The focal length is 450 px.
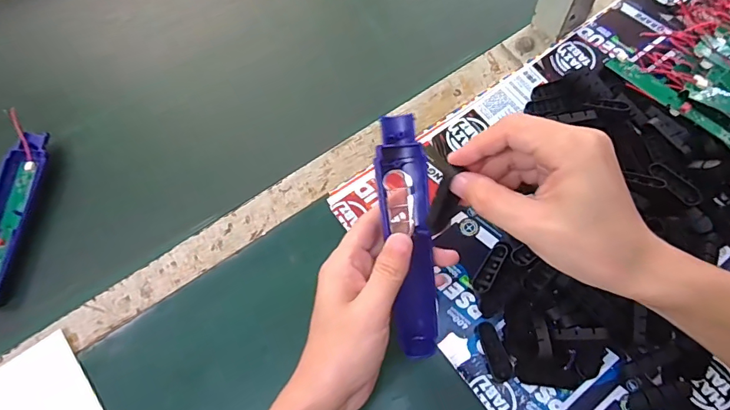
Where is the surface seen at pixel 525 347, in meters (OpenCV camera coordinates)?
(0.131, 0.116, 0.344)

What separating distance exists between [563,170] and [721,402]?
25.5 cm

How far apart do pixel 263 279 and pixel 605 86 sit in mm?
376

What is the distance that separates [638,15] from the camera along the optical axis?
457 mm

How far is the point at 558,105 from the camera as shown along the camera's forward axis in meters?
0.422

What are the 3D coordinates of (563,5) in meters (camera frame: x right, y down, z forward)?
(0.193, -0.192, 0.423)

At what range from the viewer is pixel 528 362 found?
34.0cm

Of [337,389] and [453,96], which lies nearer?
[337,389]

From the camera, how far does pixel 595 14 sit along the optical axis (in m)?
0.466

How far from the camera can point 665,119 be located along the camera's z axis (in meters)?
0.377

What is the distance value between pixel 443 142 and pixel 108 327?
34.5 cm

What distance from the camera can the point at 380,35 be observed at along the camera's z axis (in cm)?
54.2

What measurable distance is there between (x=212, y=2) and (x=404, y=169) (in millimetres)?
346

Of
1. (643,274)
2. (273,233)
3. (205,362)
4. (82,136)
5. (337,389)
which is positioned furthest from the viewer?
(82,136)

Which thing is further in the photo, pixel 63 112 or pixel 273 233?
pixel 63 112

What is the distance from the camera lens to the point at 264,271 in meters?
0.415

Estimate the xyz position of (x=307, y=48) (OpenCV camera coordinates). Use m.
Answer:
(-0.062, -0.177, 0.525)

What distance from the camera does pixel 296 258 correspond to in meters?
0.420

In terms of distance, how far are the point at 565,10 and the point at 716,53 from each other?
14.0 centimetres

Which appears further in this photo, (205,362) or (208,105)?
(208,105)

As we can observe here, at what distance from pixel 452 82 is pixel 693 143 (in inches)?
9.06

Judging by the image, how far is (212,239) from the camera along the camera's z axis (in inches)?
16.87

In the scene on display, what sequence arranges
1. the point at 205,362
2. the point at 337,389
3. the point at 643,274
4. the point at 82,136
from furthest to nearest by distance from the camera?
the point at 82,136 > the point at 205,362 > the point at 337,389 > the point at 643,274
